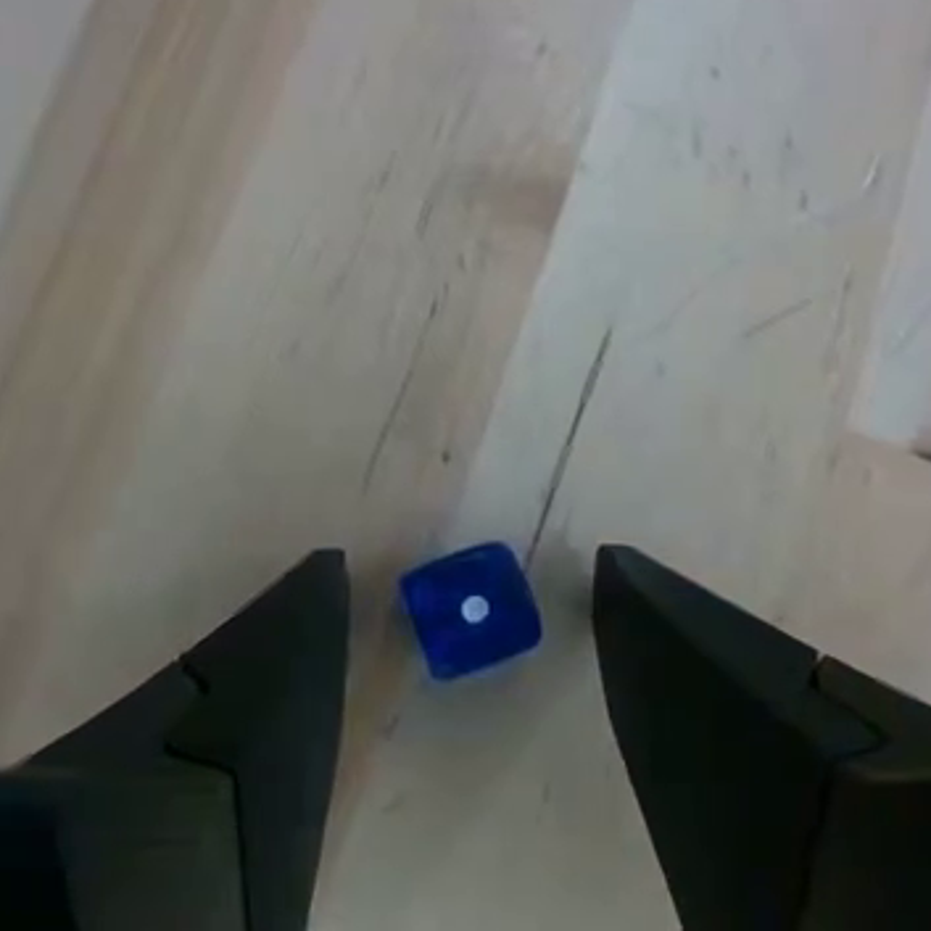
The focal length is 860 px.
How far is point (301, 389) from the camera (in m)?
0.12
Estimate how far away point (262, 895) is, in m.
0.07
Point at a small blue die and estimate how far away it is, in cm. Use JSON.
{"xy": [468, 600], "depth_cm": 9.9}
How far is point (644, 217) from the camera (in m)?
0.12
